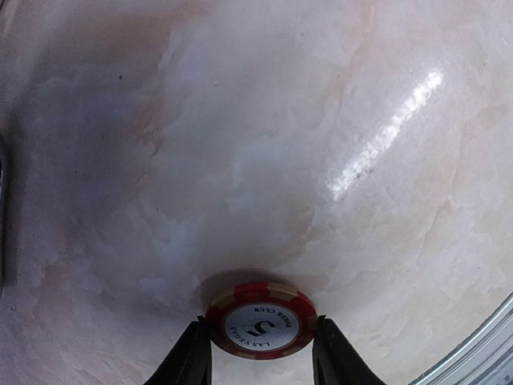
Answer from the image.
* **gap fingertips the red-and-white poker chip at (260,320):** 11 millimetres
